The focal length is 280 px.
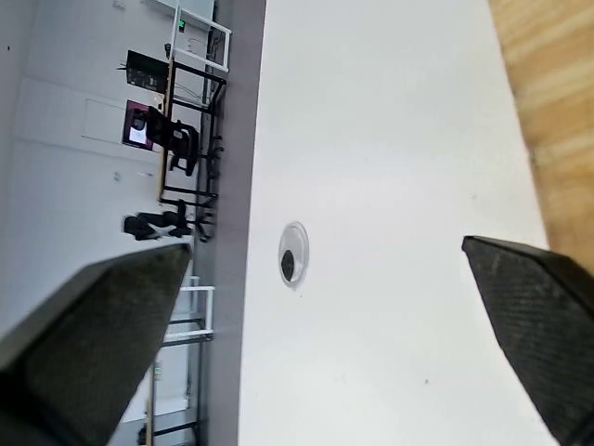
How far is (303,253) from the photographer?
0.248 metres

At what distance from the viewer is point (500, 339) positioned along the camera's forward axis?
7.9cm

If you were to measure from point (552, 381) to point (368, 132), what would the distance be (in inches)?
6.60

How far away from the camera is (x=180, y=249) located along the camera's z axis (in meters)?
0.090

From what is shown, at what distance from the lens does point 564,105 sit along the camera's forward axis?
89 mm

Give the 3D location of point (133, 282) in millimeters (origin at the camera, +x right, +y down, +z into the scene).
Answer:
(-43, 11, 68)

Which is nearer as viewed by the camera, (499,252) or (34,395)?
(34,395)

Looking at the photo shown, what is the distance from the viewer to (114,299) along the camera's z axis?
0.201ft

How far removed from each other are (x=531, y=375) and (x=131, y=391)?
0.095 meters

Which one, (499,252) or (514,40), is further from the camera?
(514,40)

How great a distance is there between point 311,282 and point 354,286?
53mm

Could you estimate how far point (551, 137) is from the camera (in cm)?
9.2

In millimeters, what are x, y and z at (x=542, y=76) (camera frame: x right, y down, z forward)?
(78, -55, 95)

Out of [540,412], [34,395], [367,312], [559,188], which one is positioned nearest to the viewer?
[34,395]

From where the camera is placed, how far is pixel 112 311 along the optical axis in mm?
61

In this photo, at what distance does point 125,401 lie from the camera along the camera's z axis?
0.064 m

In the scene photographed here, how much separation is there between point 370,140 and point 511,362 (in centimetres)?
15.2

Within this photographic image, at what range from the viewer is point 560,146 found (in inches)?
3.54

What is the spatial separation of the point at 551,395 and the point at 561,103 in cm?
8.8

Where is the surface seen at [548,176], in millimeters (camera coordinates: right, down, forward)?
(77, -20, 92)

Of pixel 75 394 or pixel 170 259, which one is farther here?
pixel 170 259

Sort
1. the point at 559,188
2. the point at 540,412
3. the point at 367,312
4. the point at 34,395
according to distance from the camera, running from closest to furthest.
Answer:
1. the point at 34,395
2. the point at 540,412
3. the point at 559,188
4. the point at 367,312
